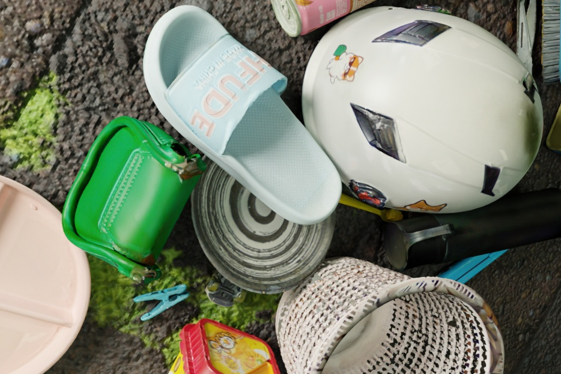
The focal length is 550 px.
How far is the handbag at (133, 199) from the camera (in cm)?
49.6
